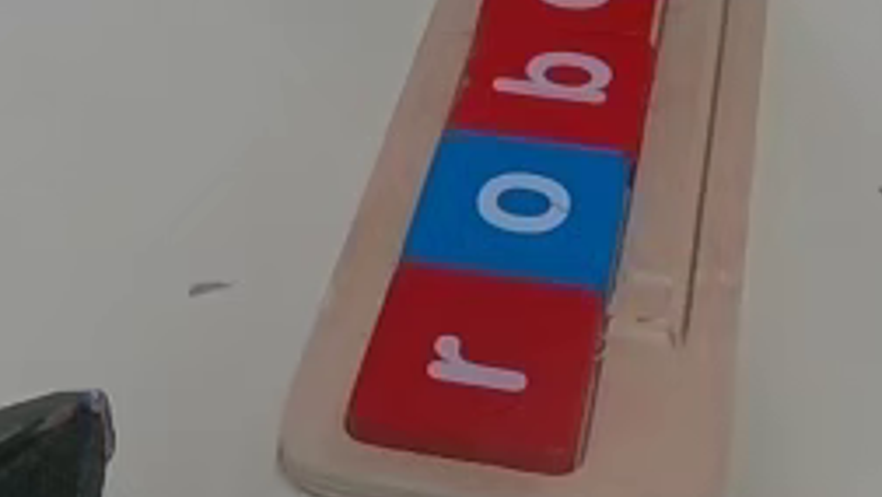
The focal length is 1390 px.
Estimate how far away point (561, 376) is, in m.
0.174
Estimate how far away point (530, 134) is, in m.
0.205
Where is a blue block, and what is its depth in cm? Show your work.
Position in the image: (512, 208)
Endpoints: (426, 191), (622, 224)
Apparent size = sqrt((622 - 426)^2 + (224 - 191)^2) = 199 px
Actual size: about 2.8 cm
Depth = focal length * actual size / apparent size = 1390 * 2.8 / 199 = 19.6 cm
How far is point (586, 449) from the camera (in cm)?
17.1
